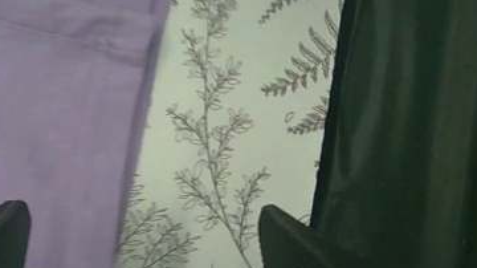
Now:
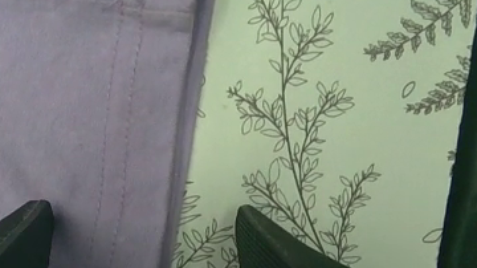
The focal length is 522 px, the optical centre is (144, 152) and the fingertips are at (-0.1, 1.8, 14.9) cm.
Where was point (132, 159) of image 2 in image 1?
[97, 154]
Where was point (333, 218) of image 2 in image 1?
[237, 204]
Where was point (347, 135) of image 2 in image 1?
[248, 146]
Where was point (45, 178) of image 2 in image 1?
[29, 164]
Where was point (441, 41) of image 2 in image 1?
[311, 86]
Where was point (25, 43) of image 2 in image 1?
[23, 65]
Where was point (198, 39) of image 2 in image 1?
[148, 72]
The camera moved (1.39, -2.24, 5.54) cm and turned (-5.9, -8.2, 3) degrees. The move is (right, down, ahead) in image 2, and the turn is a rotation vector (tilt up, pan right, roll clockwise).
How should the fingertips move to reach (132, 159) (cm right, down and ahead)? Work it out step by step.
In image 1: (97, 154)
Lens distortion: small
Corrected for the turn = (97, 154) rotated by (5.9, 8.2, -3) degrees = (171, 101)
Disparity in y = 101 - 159 = -58 px
Pixels from centre = 101 - 152 = -51 px
Depth = (focal length * move down - pixels from centre * move ahead) / disparity = (522 * (-2.24) - (-51) * 5.54) / (-58) = (-1169.28 - (-282.54)) / (-58) = -886.74 / (-58) = 15.3 cm
Right of the camera = (x - centre x) * depth / focal length = (132 - 144) * 15.3 / 522 = -0.4 cm
Down from the camera = (y - centre y) * depth / focal length = (159 - 152) * 15.3 / 522 = 0.2 cm
From the fingertips = (right, down, depth) - fingertips = (-0.4, 0.2, 15.3) - (-0.1, 1.8, 14.9) = (-0.3, -1.6, 0.4) cm
Would closing now pinch that exact spot? maybe
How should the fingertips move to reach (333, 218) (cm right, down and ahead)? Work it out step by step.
In image 1: (237, 204)
Lens distortion: small
Corrected for the turn = (237, 204) rotated by (5.9, 8.2, -3) degrees = (317, 144)
Disparity in y = 144 - 218 = -74 px
Pixels from centre = 144 - 152 = -8 px
Depth = (focal length * move down - pixels from centre * move ahead) / disparity = (522 * (-2.24) - (-8) * 5.54) / (-74) = (-1169.28 - (-44.32)) / (-74) = -1124.96 / (-74) = 15.2 cm
Right of the camera = (x - centre x) * depth / focal length = (333 - 144) * 15.2 / 522 = 5.5 cm
Down from the camera = (y - centre y) * depth / focal length = (218 - 152) * 15.2 / 522 = 1.9 cm
From the fingertips = (right, down, depth) - fingertips = (5.5, 1.9, 15.2) - (-0.1, 1.8, 14.9) = (5.6, 0.1, 0.3) cm
Would closing now pinch that exact spot? no
